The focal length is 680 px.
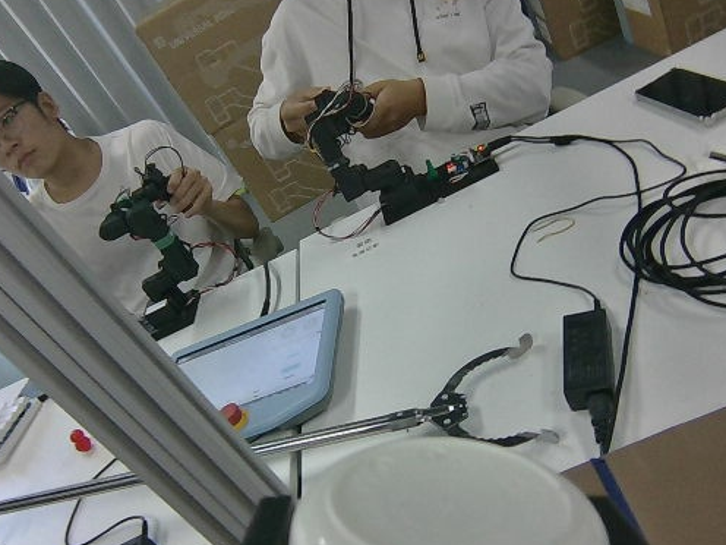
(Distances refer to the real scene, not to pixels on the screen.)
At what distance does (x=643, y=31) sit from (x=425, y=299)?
7.045ft

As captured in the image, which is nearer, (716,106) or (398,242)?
(716,106)

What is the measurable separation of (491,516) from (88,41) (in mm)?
3379

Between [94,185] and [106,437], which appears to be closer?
[106,437]

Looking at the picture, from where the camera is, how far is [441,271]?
0.92 meters

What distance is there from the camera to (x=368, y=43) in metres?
1.34

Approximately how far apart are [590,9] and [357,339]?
238.8 cm

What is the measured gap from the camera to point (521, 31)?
1.36 metres

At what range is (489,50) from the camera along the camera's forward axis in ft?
4.38

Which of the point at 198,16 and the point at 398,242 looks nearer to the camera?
the point at 398,242

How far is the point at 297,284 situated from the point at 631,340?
0.54 metres

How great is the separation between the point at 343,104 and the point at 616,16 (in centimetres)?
213.5

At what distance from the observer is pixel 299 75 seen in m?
1.41

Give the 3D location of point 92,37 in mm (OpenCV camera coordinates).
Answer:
(-1196, -1042, 3068)

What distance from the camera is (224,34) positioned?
264.8cm

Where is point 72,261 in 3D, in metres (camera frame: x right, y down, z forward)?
(-0.157, -0.006, 0.372)

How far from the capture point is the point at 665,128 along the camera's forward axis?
3.028 ft

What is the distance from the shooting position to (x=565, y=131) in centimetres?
103.8

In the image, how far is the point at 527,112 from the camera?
1.32m

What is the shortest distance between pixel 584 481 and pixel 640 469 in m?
0.04

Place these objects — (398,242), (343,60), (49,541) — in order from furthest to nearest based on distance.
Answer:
(343,60) → (398,242) → (49,541)

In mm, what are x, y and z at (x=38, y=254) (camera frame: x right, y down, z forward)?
(-168, -9, 358)

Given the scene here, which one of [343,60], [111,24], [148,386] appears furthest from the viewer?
[111,24]
